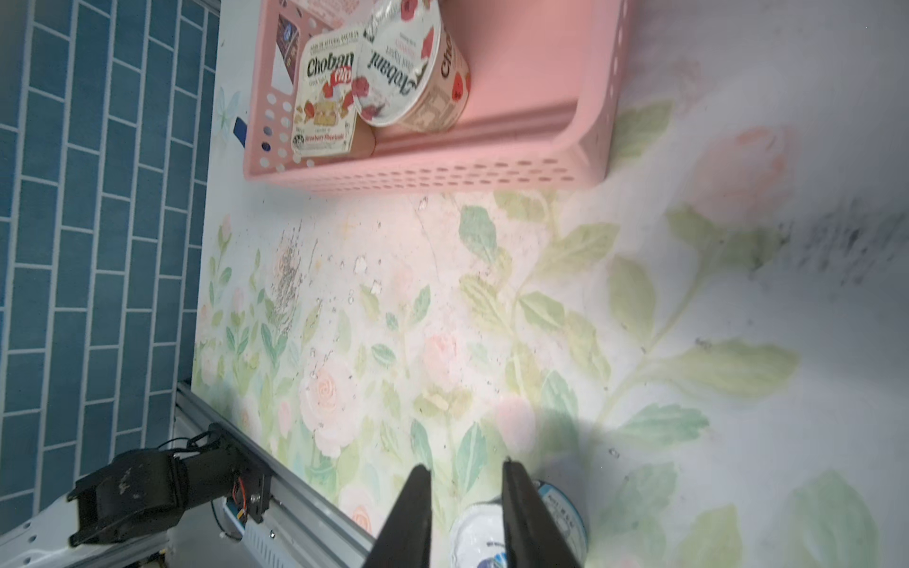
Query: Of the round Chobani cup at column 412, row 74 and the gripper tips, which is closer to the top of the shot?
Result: The round Chobani cup at column 412, row 74
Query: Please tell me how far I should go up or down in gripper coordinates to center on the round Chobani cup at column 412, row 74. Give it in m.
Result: 0.118 m up
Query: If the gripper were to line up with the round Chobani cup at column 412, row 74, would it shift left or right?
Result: Left
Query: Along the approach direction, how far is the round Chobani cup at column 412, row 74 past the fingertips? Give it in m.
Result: 0.213 m
